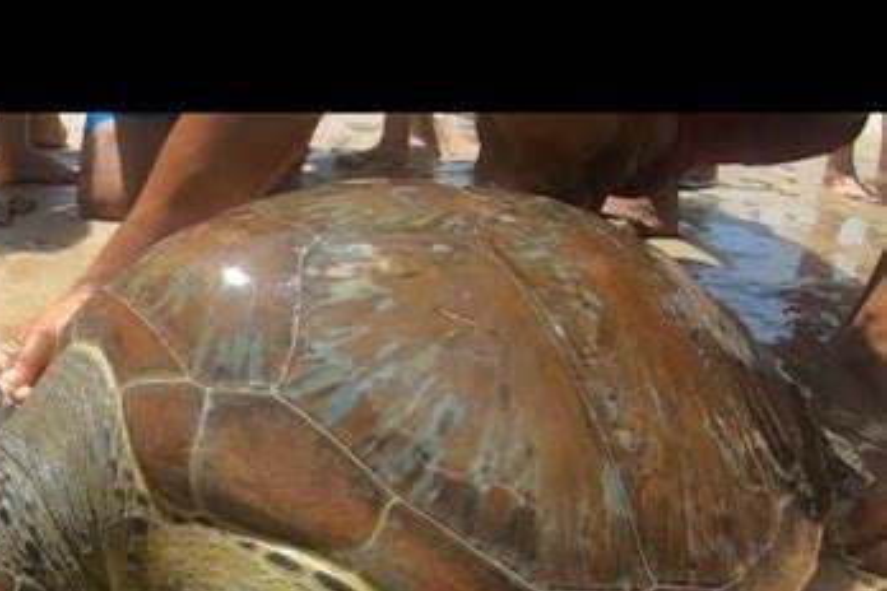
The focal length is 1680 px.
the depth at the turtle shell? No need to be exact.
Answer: It's about 1.9 m away.
